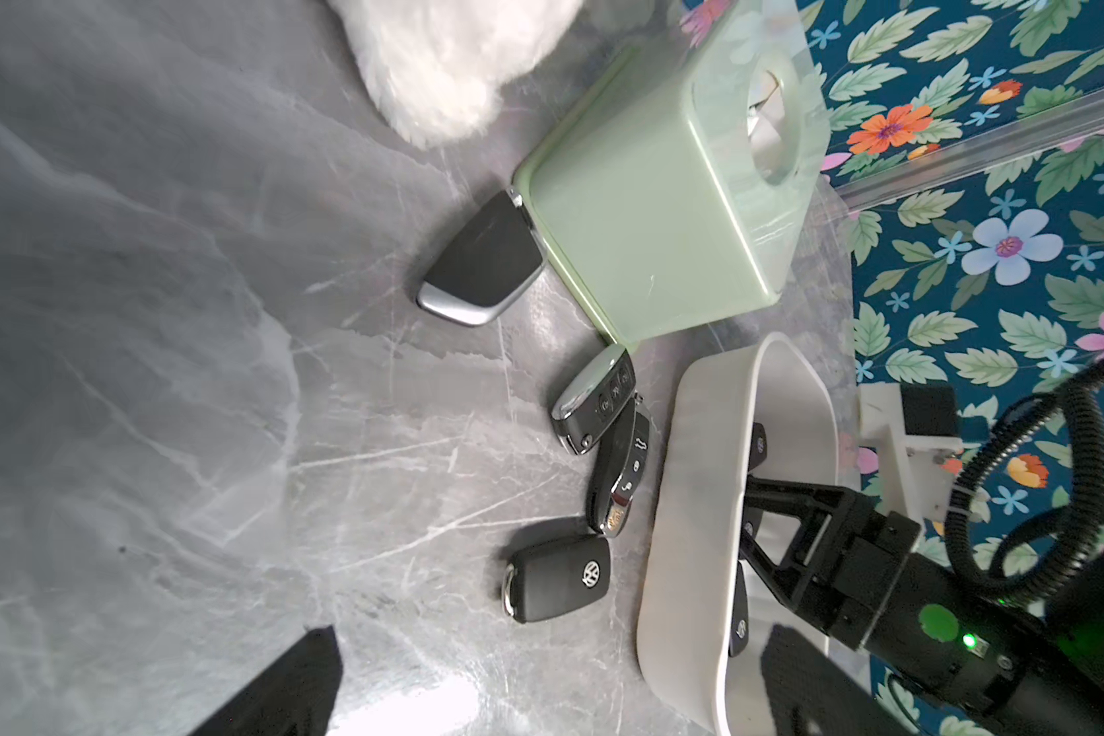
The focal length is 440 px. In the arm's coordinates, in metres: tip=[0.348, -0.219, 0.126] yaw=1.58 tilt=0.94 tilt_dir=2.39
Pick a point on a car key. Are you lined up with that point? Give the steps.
Car key: pixel (557, 573)
Where the gripper would land if it went straight down: (369, 571)
Gap right in the image ≈ 0.087 m
Gap up in the image ≈ -0.011 m
Image right, in the arm's axes = (cos(yaw), sin(yaw)) = (cos(1.58), sin(1.58)) = (-0.009, 1.000)
Image up, in the arm's axes = (-sin(yaw), cos(yaw)) = (-1.000, -0.009)
Move = gap right · image right + gap up · image up = 0.087 · (-0.009, 1.000) + (-0.011) · (-1.000, -0.009) = (0.010, 0.087) m
Goal = tip + move = (0.348, -0.219) + (0.010, 0.087) = (0.358, -0.132) m
Distance to move = √(0.010² + 0.087²) = 0.088 m
Lined up (within 0.02 m)? 0.088 ≥ 0.02, so no
